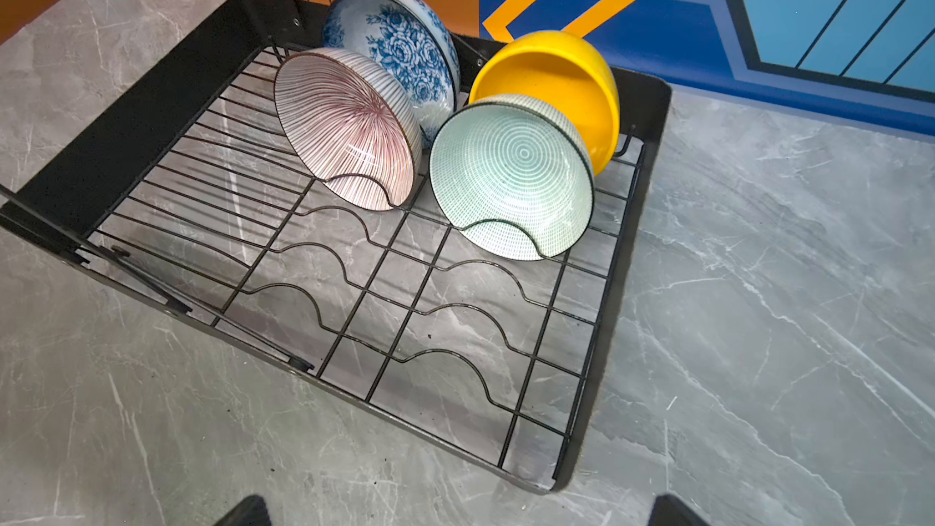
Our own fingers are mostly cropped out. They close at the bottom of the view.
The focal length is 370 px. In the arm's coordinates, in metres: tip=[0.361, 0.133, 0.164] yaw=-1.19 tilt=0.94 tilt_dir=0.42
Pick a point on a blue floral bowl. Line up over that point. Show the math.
Blue floral bowl: at (401, 49)
Going straight down, the gripper lands at: (476, 507)
Gap right in the picture ≈ -0.056 m
Gap up in the picture ≈ 0.331 m
Picture right, in the arm's axes = (cos(yaw), sin(yaw)) = (cos(-1.19), sin(-1.19)) = (0.372, -0.928)
Picture up, in the arm's axes = (-sin(yaw), cos(yaw)) = (0.928, 0.372)
Move = gap right * picture right + gap up * picture up = -0.056 * (0.372, -0.928) + 0.331 * (0.928, 0.372) = (0.286, 0.175) m
Target = tip + move = (0.361, 0.133) + (0.286, 0.175) = (0.647, 0.308) m
Distance to move = sqrt(0.286^2 + 0.175^2) = 0.335 m
Lined up already (within 0.02 m)? 0.335 >= 0.02, so no
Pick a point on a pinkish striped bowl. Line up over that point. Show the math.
Pinkish striped bowl: at (343, 129)
Going straight down, the gripper lands at: (476, 507)
Gap right in the picture ≈ -0.104 m
Gap up in the picture ≈ 0.263 m
Picture right, in the arm's axes = (cos(yaw), sin(yaw)) = (cos(-1.19), sin(-1.19)) = (0.372, -0.928)
Picture up, in the arm's axes = (-sin(yaw), cos(yaw)) = (0.928, 0.372)
Move = gap right * picture right + gap up * picture up = -0.104 * (0.372, -0.928) + 0.263 * (0.928, 0.372) = (0.205, 0.194) m
Target = tip + move = (0.361, 0.133) + (0.205, 0.194) = (0.566, 0.327) m
Distance to move = sqrt(0.205^2 + 0.194^2) = 0.282 m
Lined up already (within 0.02 m)? 0.282 >= 0.02, so no
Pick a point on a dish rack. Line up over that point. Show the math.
Dish rack: at (136, 124)
Going straight down, the gripper lands at: (476, 507)
Gap right in the picture ≈ -0.278 m
Gap up in the picture ≈ 0.272 m
Picture right, in the arm's axes = (cos(yaw), sin(yaw)) = (cos(-1.19), sin(-1.19)) = (0.372, -0.928)
Picture up, in the arm's axes = (-sin(yaw), cos(yaw)) = (0.928, 0.372)
Move = gap right * picture right + gap up * picture up = -0.278 * (0.372, -0.928) + 0.272 * (0.928, 0.372) = (0.149, 0.359) m
Target = tip + move = (0.361, 0.133) + (0.149, 0.359) = (0.510, 0.492) m
Distance to move = sqrt(0.149^2 + 0.359^2) = 0.389 m
Lined up already (within 0.02 m)? 0.389 >= 0.02, so no
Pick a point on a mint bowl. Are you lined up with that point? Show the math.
Mint bowl: at (510, 175)
Going straight down, the gripper lands at: (476, 507)
Gap right in the picture ≈ 0.031 m
Gap up in the picture ≈ 0.207 m
Picture right, in the arm's axes = (cos(yaw), sin(yaw)) = (cos(-1.19), sin(-1.19)) = (0.372, -0.928)
Picture up, in the arm's axes = (-sin(yaw), cos(yaw)) = (0.928, 0.372)
Move = gap right * picture right + gap up * picture up = 0.031 * (0.372, -0.928) + 0.207 * (0.928, 0.372) = (0.204, 0.048) m
Target = tip + move = (0.361, 0.133) + (0.204, 0.048) = (0.565, 0.181) m
Distance to move = sqrt(0.204^2 + 0.048^2) = 0.210 m
Lined up (within 0.02 m)? 0.210 >= 0.02, so no
